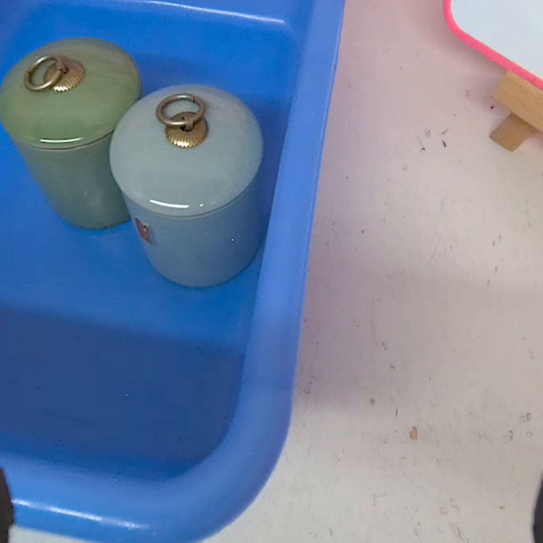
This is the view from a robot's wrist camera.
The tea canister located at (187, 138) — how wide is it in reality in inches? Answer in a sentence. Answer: Side to side, the width of the tea canister located at (187, 138) is about 2.7 in.
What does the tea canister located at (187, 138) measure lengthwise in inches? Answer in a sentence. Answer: The actual length of the tea canister located at (187, 138) is close to 4.3 in.
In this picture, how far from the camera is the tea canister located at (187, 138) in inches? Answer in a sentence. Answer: The distance from the camera to the tea canister located at (187, 138) is 10.9 in.
